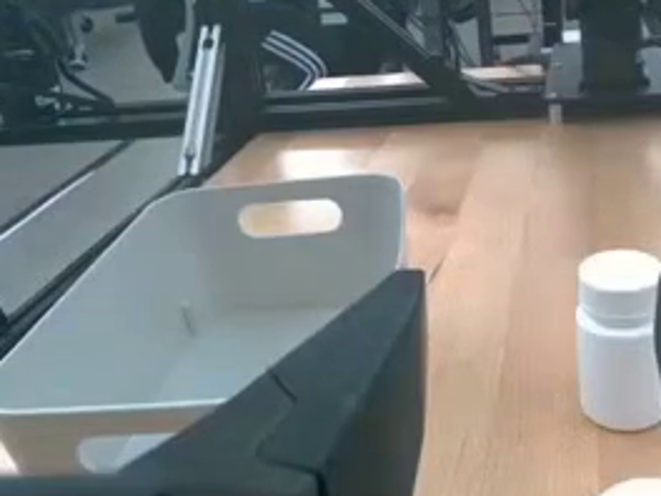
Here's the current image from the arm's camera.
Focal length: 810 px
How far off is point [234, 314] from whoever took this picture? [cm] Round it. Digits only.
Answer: 50
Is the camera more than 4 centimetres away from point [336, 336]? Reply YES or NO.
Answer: YES
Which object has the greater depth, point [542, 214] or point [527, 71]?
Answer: point [527, 71]
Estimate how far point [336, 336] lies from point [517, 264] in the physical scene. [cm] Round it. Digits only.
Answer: 42
